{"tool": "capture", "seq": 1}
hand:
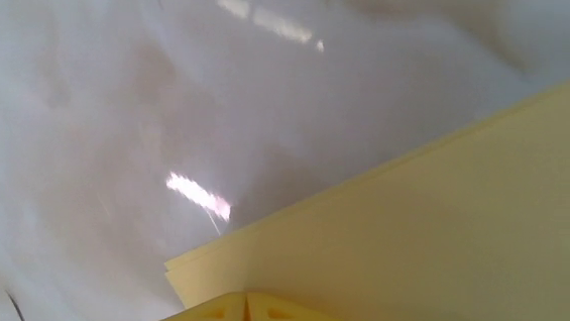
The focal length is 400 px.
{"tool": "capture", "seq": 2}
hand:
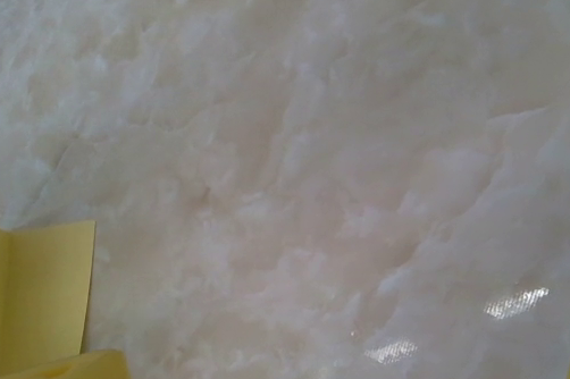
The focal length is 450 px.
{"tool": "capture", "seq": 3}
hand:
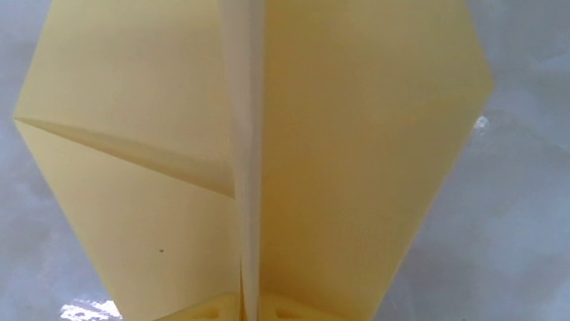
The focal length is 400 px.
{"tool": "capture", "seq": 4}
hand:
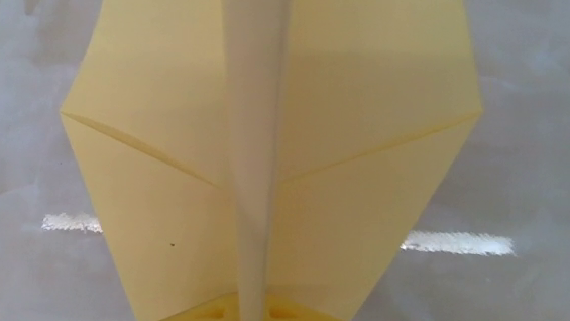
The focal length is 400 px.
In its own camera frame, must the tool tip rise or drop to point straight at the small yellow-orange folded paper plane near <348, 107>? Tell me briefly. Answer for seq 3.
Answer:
Up.
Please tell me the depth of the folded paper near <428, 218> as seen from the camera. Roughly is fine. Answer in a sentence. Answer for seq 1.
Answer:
It's roughly 7 cm from the lens.
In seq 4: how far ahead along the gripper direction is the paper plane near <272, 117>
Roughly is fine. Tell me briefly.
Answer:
4 cm ahead.
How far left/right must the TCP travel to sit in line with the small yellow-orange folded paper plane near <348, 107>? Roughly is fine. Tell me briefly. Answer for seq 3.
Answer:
2 cm to the right, roughly.
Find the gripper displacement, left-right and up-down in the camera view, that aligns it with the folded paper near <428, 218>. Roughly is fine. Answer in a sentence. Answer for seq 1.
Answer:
That's 3 cm to the right and 3 cm up.
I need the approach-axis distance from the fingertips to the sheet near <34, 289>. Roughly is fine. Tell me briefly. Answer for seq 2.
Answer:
17 cm along the approach axis.
